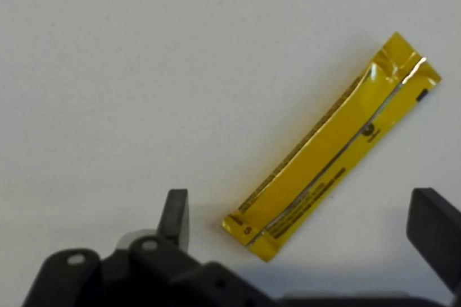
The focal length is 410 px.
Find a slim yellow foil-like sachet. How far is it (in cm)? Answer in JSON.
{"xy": [332, 148], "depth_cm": 17.0}
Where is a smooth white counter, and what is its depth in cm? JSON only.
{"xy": [30, 86], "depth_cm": 16.2}
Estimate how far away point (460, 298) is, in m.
0.086
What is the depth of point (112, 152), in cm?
17.1
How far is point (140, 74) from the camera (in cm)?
16.4
